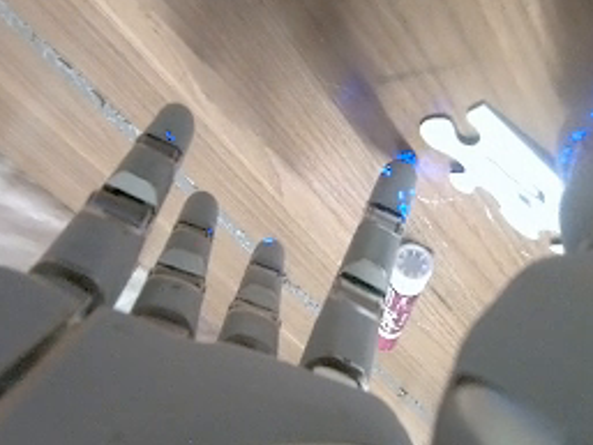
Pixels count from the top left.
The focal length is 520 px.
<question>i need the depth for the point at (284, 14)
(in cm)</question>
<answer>Estimated at 16.1 centimeters.</answer>
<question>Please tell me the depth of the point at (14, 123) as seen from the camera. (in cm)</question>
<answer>The depth is 38.4 centimeters.</answer>
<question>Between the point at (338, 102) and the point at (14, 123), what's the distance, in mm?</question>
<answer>Somewhere around 300 millimeters.</answer>
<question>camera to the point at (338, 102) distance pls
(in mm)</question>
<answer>Close to 182 millimeters.</answer>
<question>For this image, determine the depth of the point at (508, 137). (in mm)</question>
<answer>151 millimeters, roughly.</answer>
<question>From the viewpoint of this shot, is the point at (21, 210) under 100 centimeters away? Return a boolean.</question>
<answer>True</answer>
